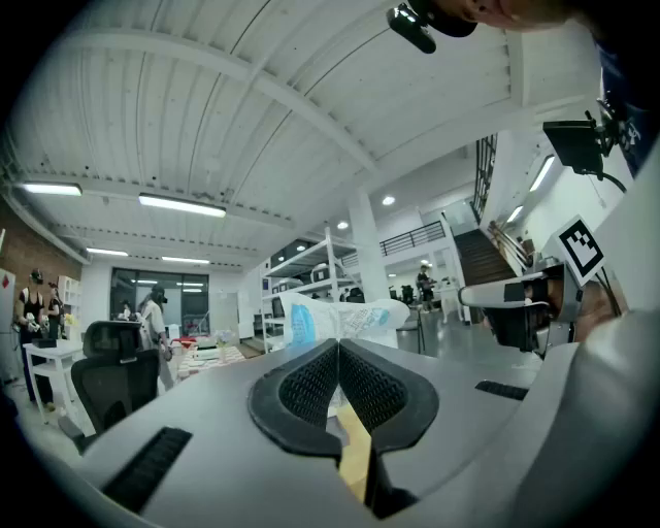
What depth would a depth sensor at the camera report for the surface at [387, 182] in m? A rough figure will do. 1.9
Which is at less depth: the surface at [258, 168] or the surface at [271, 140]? surface at [271, 140]
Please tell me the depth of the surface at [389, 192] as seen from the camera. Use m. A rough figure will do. 5.9
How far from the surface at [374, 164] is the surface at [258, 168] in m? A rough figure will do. 1.5
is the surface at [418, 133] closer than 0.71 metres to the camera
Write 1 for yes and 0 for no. 0
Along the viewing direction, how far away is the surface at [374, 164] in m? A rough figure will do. 1.7
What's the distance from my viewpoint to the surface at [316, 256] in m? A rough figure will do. 2.1
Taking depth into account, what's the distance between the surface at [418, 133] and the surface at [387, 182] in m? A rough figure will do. 0.7
